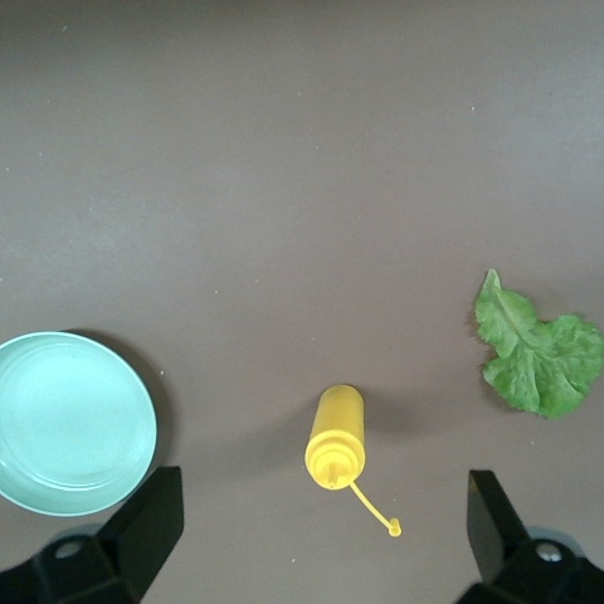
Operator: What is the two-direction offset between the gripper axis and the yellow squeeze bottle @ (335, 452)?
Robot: left by 0.8 cm and down by 7.7 cm
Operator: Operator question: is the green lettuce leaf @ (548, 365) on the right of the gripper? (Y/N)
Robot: Y
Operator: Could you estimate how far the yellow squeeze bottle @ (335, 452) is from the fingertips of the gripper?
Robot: approx. 21.5 cm
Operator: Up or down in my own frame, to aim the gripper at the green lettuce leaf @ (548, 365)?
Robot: down
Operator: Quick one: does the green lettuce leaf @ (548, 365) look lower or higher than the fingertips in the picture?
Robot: higher
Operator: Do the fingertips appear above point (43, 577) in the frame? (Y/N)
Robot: Y
